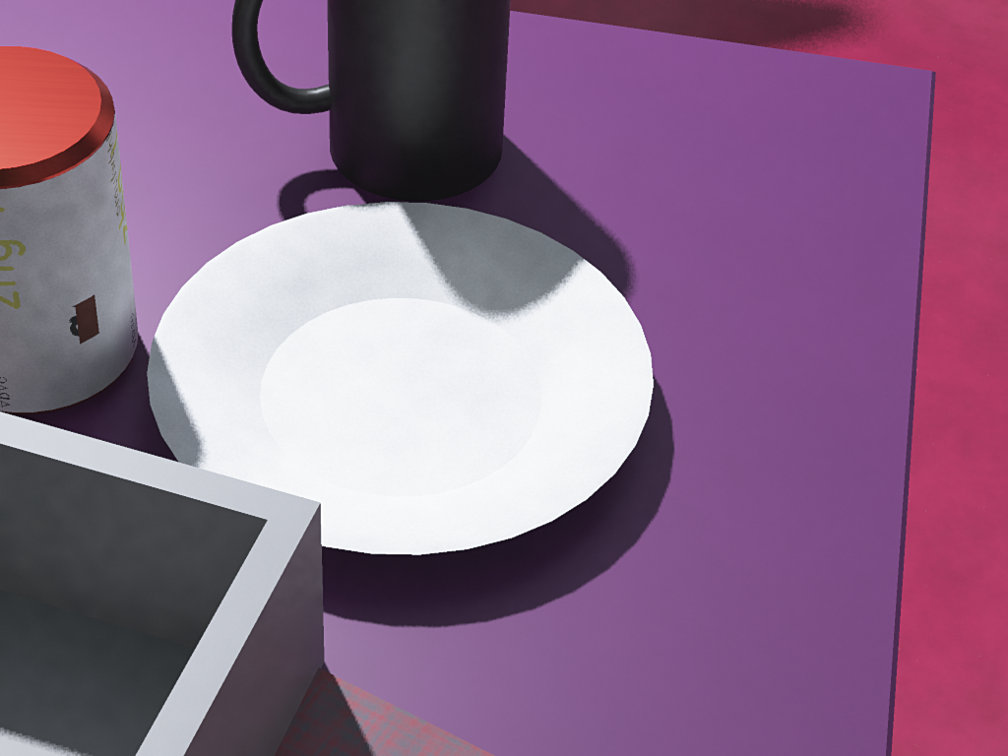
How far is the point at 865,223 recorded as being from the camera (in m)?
0.847

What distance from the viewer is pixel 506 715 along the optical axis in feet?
2.194

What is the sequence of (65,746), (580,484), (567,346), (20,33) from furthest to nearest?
(20,33) > (567,346) > (580,484) > (65,746)

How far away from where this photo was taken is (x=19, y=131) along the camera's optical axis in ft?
2.263

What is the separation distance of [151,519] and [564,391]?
0.179 meters

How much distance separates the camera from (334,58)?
82.2cm

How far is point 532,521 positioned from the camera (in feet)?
2.304

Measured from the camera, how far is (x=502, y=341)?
0.784 metres

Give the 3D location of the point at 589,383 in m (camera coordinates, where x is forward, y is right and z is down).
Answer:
(0.760, 0.030, 0.002)

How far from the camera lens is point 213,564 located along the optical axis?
645 millimetres

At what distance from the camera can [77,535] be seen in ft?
2.158

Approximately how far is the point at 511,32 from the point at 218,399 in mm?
261

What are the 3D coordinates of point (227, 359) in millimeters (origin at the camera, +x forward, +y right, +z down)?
(762, -98, -6)

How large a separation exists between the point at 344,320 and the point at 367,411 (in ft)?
0.158

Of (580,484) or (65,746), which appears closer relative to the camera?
(65,746)

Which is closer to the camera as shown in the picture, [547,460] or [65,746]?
[65,746]

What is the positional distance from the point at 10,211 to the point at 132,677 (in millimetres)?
153
